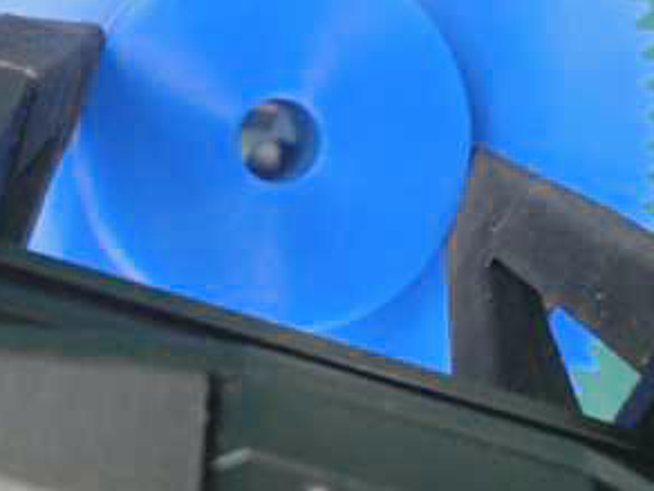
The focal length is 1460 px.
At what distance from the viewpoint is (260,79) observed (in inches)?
6.83

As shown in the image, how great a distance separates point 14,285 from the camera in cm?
12.8

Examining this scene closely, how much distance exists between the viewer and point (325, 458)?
0.097m

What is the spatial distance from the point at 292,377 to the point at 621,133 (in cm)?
9.1

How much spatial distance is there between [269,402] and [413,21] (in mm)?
84

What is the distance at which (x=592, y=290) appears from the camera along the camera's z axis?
15.9 cm

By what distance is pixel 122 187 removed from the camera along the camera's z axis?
6.82 inches

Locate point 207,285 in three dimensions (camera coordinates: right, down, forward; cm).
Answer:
(-1.5, 0.5, 17.6)

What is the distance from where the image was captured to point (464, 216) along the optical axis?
0.179 m

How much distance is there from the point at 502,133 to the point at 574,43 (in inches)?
0.55

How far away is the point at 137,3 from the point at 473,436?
8.4 centimetres

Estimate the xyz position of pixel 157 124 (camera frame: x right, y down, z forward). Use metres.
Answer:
(-0.020, -0.014, 0.173)

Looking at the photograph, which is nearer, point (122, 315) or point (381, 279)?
point (122, 315)

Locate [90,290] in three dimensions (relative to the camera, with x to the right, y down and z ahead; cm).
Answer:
(-2.1, 0.4, 12.9)

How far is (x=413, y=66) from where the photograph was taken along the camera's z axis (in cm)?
17.6

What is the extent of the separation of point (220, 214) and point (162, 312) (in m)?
0.045

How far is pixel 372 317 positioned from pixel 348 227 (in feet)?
0.041

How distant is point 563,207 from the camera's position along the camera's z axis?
166 millimetres

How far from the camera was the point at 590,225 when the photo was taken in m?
0.162
